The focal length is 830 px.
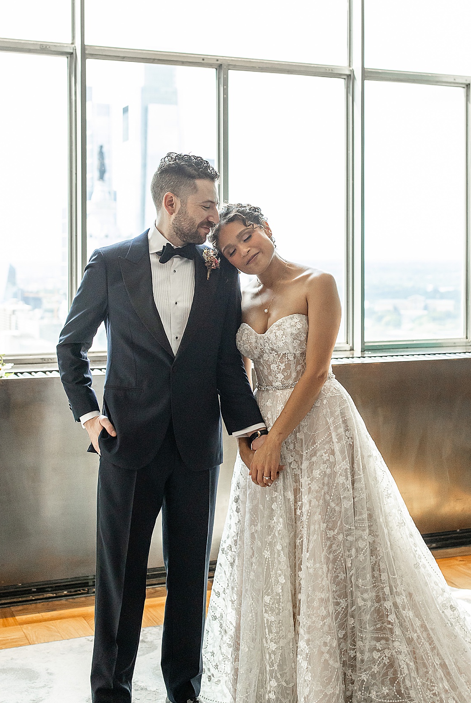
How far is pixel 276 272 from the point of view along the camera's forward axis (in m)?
2.61

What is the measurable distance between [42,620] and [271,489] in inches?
66.4

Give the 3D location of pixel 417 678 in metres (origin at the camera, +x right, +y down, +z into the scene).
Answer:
(0.51, 0.91, 2.36)

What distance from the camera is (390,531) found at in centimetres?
249

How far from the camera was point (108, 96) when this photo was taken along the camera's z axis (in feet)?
14.1

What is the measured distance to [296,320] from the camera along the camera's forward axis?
251 centimetres

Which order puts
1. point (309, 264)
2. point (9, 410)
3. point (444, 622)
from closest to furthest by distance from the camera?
point (444, 622) < point (9, 410) < point (309, 264)

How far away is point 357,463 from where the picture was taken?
99.2 inches

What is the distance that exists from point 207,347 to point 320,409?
39 cm

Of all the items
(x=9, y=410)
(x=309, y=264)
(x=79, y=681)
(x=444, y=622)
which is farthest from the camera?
(x=309, y=264)

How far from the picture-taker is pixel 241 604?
2510 mm

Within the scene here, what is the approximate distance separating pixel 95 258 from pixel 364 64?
286 centimetres

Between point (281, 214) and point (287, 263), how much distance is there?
2167 millimetres

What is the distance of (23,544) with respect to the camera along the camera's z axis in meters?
3.90

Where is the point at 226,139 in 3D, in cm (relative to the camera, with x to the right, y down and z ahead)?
(-5, -117, 452)

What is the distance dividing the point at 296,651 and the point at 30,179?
278cm

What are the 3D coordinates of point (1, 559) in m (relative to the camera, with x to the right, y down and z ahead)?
(-1.06, 0.94, 3.86)

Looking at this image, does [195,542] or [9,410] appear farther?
[9,410]

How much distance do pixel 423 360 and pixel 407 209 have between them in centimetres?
103

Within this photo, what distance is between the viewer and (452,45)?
200 inches

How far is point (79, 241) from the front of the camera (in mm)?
4258

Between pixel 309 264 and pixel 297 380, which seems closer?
pixel 297 380
